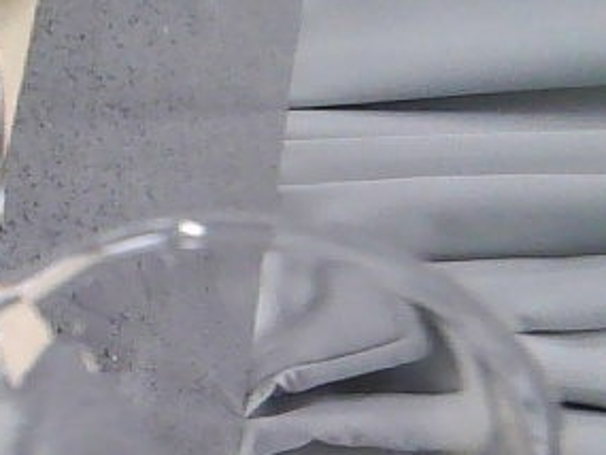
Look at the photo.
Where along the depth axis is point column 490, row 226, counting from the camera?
61.8 cm
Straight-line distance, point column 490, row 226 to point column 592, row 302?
7.7 cm
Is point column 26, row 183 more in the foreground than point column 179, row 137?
yes
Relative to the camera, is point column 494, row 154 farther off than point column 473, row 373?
yes
